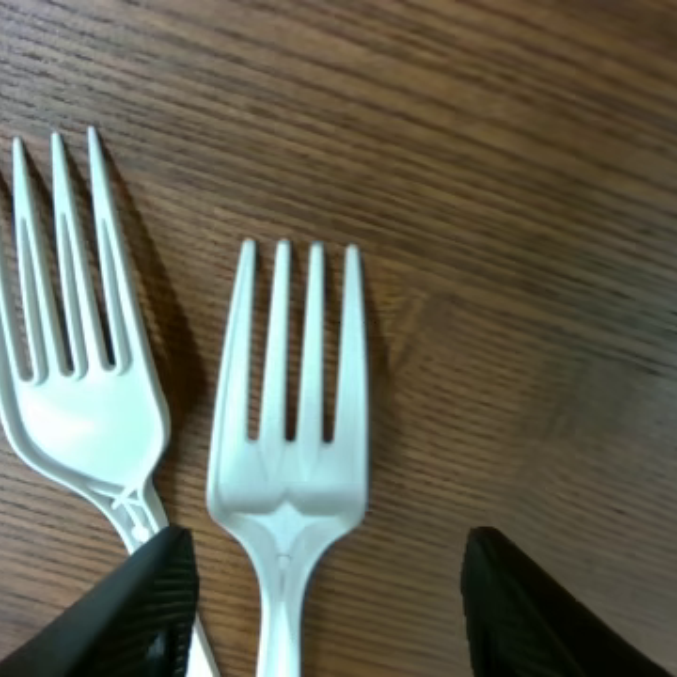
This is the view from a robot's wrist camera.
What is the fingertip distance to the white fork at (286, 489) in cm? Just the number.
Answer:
2.1
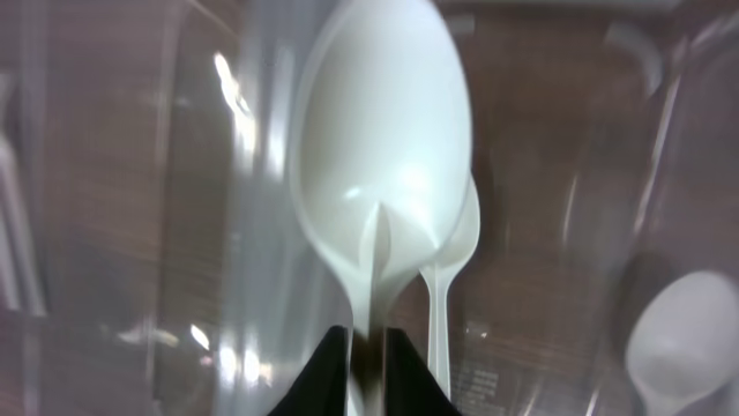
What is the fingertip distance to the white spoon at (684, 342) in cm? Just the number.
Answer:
15.7
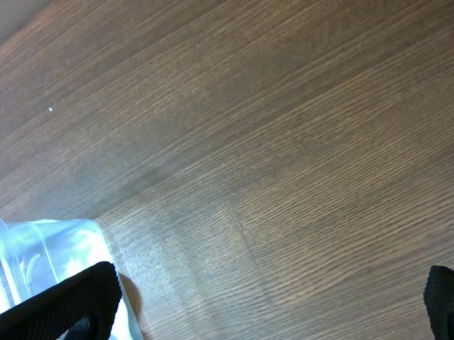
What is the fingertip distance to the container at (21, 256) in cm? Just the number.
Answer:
34.8
